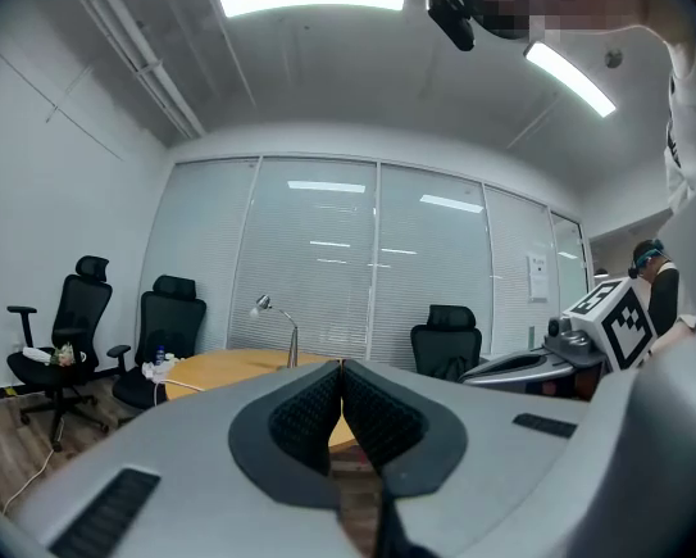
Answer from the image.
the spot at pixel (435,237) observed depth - 1.50 m
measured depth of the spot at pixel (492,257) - 1.51 m
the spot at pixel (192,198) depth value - 1.43 m
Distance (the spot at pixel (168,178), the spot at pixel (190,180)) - 0.35 m
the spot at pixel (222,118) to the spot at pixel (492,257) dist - 3.18 m
